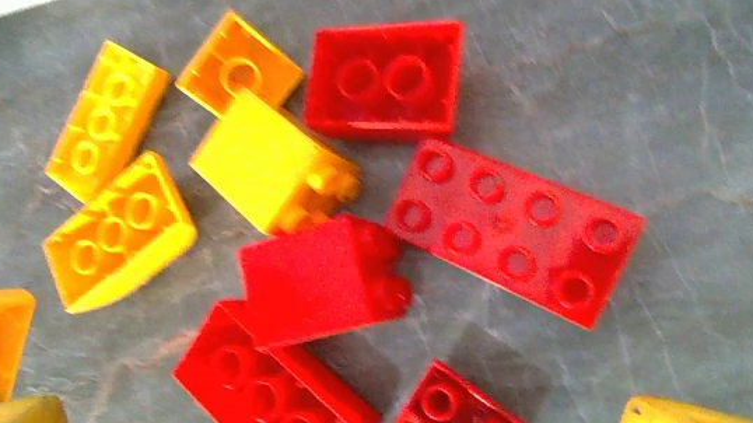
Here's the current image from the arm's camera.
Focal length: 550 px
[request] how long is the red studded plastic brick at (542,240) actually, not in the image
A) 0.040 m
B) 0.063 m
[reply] B) 0.063 m
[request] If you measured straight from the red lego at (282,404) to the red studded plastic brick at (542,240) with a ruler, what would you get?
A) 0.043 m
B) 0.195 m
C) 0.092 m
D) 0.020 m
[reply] C) 0.092 m
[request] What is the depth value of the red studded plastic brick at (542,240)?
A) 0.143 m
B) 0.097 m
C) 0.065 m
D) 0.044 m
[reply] A) 0.143 m
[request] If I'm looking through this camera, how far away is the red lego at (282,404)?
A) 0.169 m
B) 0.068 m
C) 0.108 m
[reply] A) 0.169 m
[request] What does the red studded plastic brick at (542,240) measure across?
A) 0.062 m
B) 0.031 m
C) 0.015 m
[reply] B) 0.031 m
